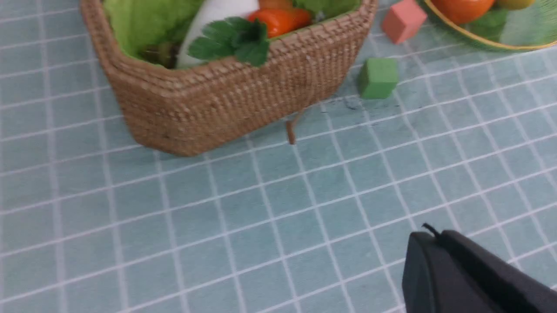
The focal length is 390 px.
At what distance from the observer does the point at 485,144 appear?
46.9cm

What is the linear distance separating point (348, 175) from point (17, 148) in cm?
34.1

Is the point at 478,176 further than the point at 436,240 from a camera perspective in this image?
Yes

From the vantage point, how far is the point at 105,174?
1.296 ft

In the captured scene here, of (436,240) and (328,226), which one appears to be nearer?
(436,240)

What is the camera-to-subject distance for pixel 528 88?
0.512 meters

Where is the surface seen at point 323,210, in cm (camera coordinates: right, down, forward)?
(4.4, 5.1, 40.7)

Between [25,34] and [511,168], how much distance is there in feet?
1.923

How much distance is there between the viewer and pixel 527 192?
450 mm

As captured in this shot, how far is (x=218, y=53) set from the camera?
32.4 cm

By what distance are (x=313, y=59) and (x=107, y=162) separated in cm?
23.1

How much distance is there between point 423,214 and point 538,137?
0.195m

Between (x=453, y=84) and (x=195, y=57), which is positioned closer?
(x=195, y=57)

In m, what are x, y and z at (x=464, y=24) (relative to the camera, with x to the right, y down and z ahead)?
(0.251, -0.188, 0.541)

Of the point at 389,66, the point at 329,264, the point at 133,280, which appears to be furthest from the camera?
the point at 389,66

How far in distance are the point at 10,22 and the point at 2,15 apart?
0.015m

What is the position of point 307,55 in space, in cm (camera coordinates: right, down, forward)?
(2.4, -9.3, 34.7)

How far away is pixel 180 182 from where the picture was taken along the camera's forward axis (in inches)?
15.79

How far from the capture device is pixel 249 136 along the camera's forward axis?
0.433 meters

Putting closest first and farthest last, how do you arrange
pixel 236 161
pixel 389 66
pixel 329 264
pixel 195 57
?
pixel 195 57 → pixel 329 264 → pixel 236 161 → pixel 389 66

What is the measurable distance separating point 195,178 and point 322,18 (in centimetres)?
23.4

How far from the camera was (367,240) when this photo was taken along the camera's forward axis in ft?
1.313

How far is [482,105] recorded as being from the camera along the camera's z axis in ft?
1.615
